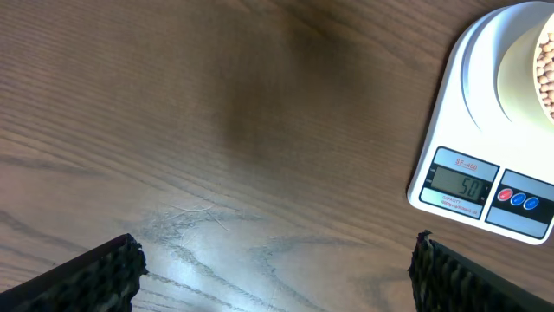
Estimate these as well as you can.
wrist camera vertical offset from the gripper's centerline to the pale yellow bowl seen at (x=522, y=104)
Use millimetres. up by 10 mm
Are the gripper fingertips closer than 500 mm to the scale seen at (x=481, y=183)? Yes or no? yes
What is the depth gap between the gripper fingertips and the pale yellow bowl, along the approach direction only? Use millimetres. 155 mm
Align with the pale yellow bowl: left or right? right
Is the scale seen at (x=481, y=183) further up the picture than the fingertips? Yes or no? yes
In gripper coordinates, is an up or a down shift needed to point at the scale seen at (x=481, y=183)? down
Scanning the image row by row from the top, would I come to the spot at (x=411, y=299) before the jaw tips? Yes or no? no
